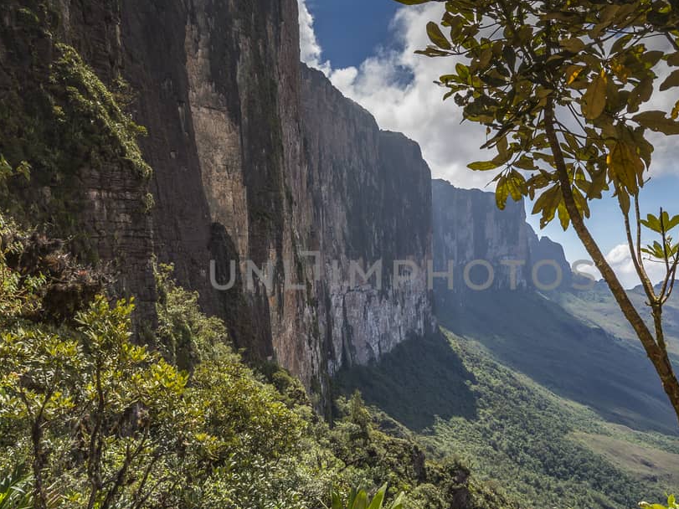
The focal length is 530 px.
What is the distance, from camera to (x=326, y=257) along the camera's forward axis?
55022mm

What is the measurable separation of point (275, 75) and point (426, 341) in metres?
48.3

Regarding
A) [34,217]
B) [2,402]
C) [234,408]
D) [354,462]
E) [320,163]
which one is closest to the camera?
[2,402]

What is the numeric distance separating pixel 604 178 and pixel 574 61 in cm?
39

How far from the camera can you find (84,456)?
677 centimetres

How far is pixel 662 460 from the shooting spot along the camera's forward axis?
5449 centimetres

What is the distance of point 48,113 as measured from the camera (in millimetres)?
14809

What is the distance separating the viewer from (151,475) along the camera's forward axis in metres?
7.09

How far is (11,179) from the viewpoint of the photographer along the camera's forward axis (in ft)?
41.8

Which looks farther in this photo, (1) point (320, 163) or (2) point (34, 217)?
(1) point (320, 163)

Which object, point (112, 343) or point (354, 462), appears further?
point (354, 462)

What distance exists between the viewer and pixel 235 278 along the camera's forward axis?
1031 inches

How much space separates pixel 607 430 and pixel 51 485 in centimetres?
6968

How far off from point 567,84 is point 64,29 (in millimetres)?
18393

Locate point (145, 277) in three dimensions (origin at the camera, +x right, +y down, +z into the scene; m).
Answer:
(-5.46, 0.71, 16.07)

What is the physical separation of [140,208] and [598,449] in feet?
178

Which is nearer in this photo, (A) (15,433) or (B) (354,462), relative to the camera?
(A) (15,433)

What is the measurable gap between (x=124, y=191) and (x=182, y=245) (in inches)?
253

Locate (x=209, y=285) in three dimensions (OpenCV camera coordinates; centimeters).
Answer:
(-539, 138, 2366)

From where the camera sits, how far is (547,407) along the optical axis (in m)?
63.3

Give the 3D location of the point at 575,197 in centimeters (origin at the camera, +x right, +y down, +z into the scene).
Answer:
(80, -19, 169)

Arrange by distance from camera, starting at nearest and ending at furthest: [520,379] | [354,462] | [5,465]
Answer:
[5,465] → [354,462] → [520,379]

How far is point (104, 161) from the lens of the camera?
15353mm
